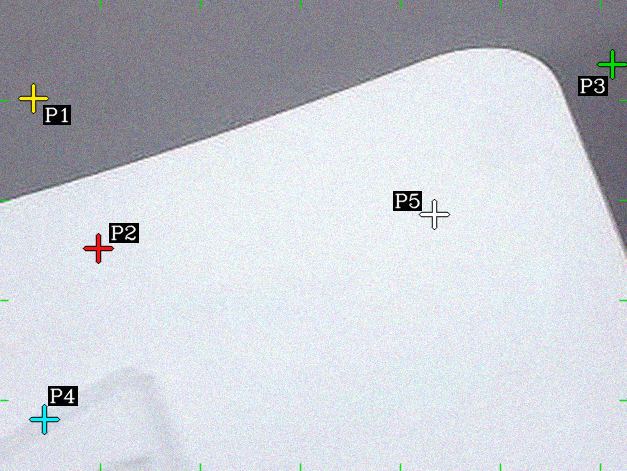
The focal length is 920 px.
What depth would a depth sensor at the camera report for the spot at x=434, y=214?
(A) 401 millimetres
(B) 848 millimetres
A
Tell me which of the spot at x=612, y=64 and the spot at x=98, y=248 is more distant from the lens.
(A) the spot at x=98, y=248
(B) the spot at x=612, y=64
B
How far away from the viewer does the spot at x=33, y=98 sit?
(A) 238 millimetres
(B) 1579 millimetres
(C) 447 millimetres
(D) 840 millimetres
D
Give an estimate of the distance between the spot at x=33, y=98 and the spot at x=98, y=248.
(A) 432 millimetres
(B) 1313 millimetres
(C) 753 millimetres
A
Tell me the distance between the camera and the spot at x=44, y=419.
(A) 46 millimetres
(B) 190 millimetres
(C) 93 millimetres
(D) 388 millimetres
D
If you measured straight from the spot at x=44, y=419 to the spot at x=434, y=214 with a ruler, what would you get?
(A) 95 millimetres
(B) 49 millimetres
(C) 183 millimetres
C
